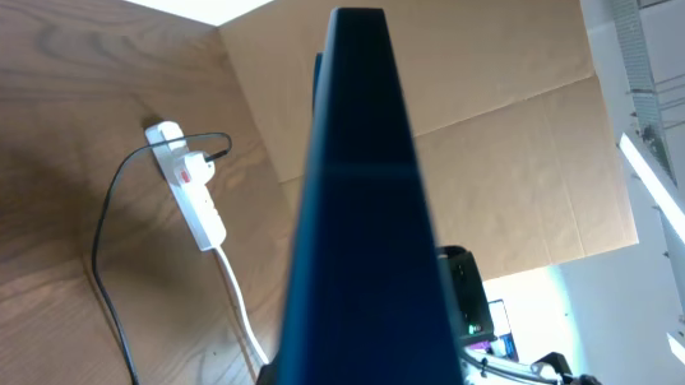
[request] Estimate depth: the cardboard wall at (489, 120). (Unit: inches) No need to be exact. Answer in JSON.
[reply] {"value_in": 36}
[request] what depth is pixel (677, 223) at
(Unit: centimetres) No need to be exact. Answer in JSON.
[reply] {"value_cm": 258}
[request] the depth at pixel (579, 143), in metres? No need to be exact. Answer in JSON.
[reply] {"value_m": 0.90}
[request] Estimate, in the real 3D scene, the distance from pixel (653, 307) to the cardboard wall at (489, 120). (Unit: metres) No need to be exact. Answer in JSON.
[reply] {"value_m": 3.33}
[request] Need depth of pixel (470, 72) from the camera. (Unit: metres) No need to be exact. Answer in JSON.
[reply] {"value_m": 0.91}
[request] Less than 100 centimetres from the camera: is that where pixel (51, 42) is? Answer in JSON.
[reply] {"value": true}
